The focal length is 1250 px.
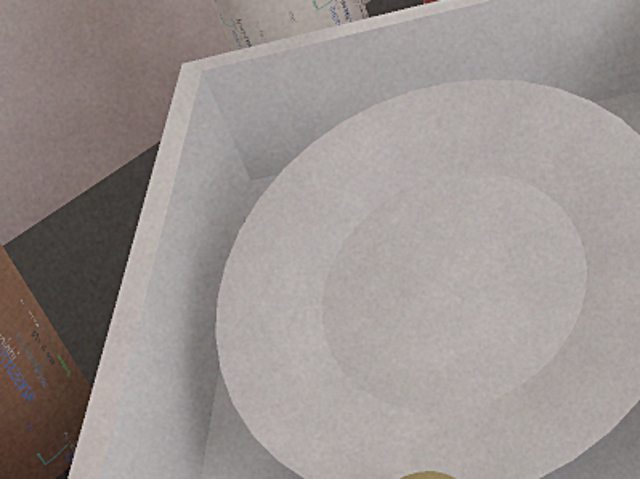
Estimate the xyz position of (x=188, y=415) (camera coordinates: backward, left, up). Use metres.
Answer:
(-0.524, 0.053, -0.072)

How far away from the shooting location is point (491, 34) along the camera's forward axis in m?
0.613

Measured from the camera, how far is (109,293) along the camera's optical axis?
64.7 cm

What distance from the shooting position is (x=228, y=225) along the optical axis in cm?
62.7

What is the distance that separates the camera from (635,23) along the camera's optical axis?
60.4 cm

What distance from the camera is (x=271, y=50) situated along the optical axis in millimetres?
631

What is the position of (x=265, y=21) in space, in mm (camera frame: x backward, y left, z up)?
(-676, 29, 118)

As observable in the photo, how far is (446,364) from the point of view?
1.572 ft

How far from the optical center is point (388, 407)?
47.7 cm

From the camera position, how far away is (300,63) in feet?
2.069
